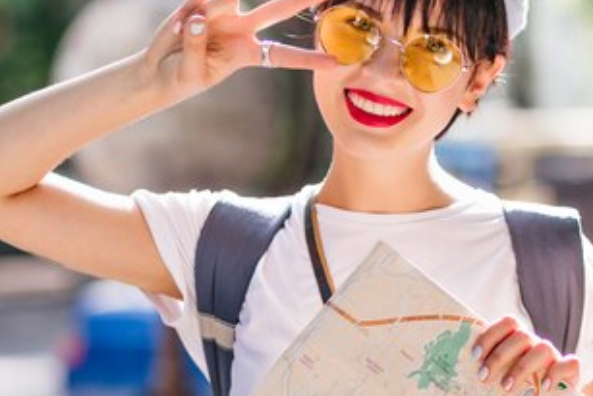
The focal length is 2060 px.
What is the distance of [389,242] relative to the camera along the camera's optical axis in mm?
2449

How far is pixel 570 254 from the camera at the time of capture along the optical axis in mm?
2447

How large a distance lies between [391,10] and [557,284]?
14.9 inches

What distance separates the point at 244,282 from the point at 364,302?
0.28 m

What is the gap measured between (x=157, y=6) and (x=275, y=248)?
6447 mm

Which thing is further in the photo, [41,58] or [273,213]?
[41,58]

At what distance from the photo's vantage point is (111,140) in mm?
8909

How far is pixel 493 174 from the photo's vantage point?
3154 cm

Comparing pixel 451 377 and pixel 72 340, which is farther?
pixel 72 340

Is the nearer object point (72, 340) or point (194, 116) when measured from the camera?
point (194, 116)

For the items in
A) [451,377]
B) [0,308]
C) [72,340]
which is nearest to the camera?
[451,377]

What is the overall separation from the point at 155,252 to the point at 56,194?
5.5 inches

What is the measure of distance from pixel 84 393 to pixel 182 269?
8405mm

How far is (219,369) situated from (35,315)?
2356 cm

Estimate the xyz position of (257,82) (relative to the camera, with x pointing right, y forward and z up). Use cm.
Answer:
(-17, 891, 50)

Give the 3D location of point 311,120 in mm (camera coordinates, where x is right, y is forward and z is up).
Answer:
(68, 9029, 339)

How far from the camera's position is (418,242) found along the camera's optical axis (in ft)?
8.05

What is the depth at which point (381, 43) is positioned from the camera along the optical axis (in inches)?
93.9

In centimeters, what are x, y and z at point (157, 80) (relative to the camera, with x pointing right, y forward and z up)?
(-16, 236, 13)

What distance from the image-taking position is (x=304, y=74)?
31.0ft

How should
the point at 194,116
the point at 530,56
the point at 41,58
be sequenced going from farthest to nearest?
1. the point at 530,56
2. the point at 41,58
3. the point at 194,116

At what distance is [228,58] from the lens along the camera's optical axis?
2354mm

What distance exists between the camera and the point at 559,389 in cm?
222
